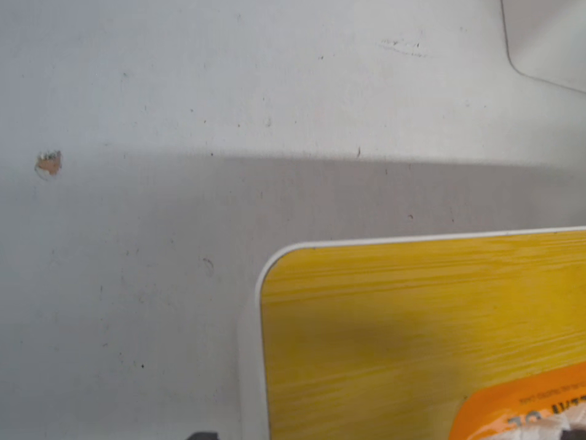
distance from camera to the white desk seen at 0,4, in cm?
21.5

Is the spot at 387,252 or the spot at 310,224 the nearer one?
spot at 387,252

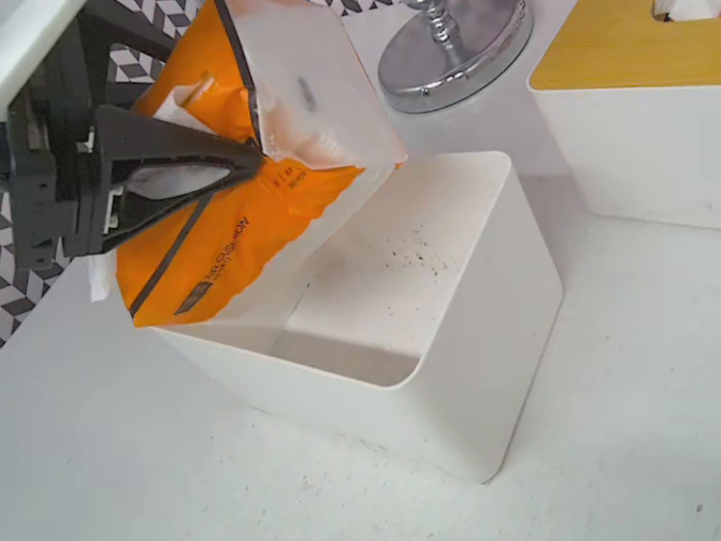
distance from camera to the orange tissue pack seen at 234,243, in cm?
30.9

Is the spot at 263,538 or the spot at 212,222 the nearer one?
spot at 212,222

